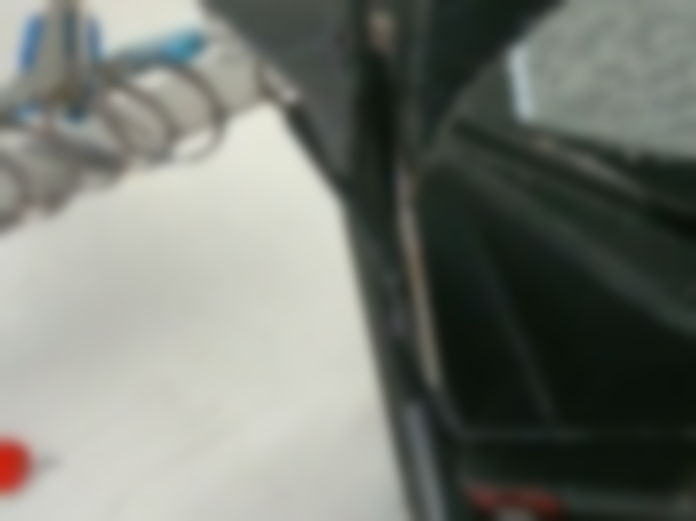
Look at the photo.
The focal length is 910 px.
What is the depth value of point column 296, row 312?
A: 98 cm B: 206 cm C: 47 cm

C: 47 cm

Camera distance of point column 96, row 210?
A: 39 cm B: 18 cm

A: 39 cm

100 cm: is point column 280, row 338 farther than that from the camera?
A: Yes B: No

B: No

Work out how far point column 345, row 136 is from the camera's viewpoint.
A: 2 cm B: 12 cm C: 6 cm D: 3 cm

B: 12 cm

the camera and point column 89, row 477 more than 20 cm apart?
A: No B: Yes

B: Yes

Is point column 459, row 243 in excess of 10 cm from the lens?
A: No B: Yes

B: Yes

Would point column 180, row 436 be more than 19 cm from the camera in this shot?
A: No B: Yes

B: Yes

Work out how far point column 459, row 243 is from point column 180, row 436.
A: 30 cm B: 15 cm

A: 30 cm

